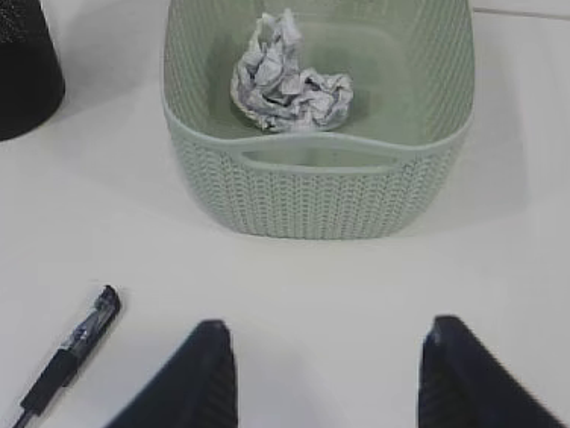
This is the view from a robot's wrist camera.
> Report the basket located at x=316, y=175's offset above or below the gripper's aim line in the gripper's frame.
63mm down
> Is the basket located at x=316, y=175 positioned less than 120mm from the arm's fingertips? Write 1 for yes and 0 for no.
0
